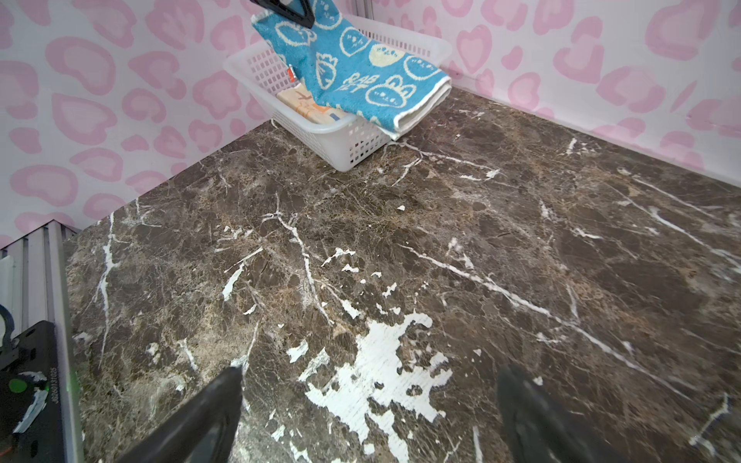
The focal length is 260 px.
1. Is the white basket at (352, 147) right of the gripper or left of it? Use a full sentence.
Relative to the end effector, the white basket falls on the left.
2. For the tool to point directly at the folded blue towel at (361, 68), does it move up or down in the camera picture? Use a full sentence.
To face the folded blue towel head-on, the arm should shift in its camera frame up.
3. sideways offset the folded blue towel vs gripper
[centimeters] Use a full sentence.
The off-center distance of the folded blue towel from the gripper centerline is 0.5 centimetres to the left.
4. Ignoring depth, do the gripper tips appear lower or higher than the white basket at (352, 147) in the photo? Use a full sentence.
The gripper tips are lower in the photo.
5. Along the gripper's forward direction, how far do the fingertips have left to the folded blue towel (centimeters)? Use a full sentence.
The remaining forward travel before the fingers are even with the folded blue towel is 35.6 centimetres.
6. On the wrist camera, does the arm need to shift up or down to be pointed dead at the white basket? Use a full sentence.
In the camera picture, the vertical way to aim at the white basket is up.
